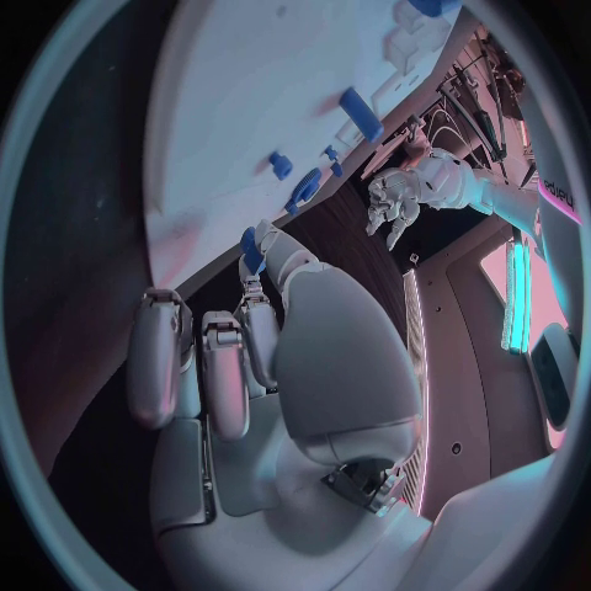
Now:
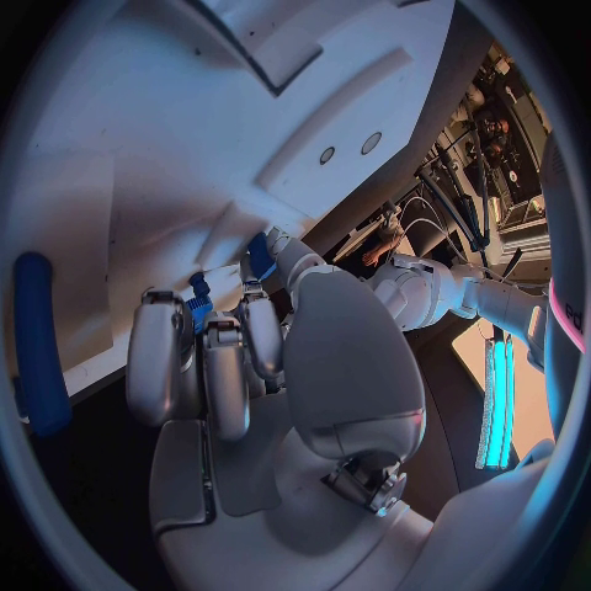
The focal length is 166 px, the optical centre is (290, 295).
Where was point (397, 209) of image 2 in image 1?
[421, 122]
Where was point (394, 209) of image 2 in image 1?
[419, 122]
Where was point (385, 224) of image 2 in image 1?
[411, 137]
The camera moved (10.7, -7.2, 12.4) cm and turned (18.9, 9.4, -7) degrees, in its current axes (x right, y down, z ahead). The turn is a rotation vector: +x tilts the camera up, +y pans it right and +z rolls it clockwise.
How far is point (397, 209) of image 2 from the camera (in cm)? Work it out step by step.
Same point in image 1: (421, 122)
Lens distortion: too large to triangulate
Estimated depth ≈ 105.1 cm
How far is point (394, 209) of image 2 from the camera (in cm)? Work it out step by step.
Same point in image 1: (419, 122)
Lens distortion: too large to triangulate
Estimated depth ≈ 104.3 cm
